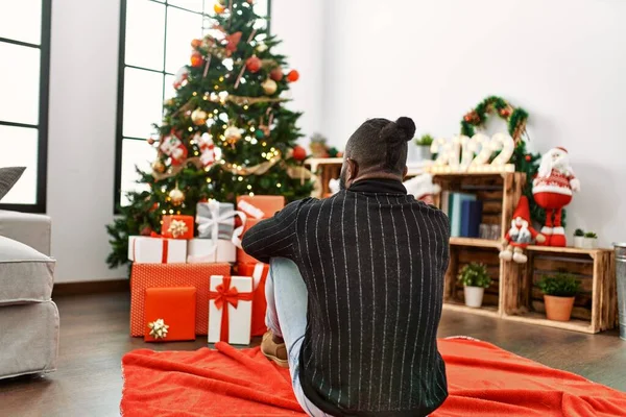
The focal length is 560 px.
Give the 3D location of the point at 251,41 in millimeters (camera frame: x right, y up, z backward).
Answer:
(-407, 1117, -3750)

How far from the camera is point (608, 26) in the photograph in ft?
12.5

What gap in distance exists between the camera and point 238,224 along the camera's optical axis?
326 cm

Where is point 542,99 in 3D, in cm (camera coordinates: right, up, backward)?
(167, 80, -411)

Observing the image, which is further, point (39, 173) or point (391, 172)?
point (39, 173)

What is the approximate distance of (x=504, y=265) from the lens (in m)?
3.91

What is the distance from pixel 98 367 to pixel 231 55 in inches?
86.4

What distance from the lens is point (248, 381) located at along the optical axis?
6.96ft

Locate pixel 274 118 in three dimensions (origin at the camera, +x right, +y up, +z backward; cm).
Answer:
(-25, 60, -375)

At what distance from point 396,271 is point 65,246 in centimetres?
337

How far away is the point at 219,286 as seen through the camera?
274 centimetres

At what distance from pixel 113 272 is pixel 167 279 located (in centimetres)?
162

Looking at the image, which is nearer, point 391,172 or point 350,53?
point 391,172

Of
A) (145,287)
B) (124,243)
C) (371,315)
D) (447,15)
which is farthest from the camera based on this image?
(447,15)

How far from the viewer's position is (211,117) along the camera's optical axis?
3615 millimetres

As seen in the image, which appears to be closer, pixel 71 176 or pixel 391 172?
pixel 391 172

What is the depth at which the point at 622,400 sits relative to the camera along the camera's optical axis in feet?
6.81

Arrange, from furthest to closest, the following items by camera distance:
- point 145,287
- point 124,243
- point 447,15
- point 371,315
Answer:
point 447,15, point 124,243, point 145,287, point 371,315

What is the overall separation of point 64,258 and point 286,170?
1728mm

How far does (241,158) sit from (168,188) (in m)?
0.52

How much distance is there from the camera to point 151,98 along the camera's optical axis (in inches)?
178

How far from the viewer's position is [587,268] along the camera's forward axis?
391 centimetres

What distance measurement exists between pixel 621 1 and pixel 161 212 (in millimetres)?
3323
